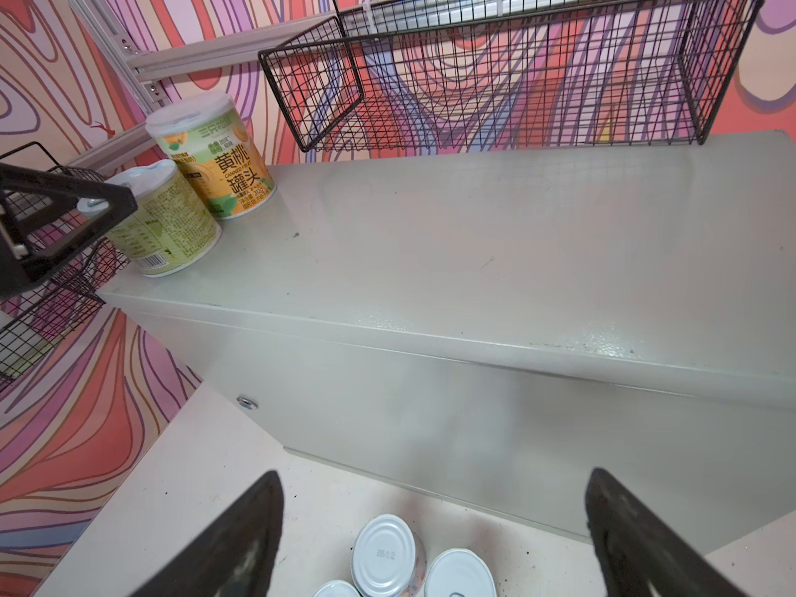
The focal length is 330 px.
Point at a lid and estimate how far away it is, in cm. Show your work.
Position in the image: (383, 552)
Edge pixels: (352, 555), (415, 555)
Apparent size = 415 - 352 = 63 px
Actual size ≈ 7.3 cm
Depth = focal length × actual size / apparent size = 330 × 7.3 / 63 = 38.2 cm
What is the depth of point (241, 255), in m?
0.285
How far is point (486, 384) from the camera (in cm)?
20.7
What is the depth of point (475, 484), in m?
0.365
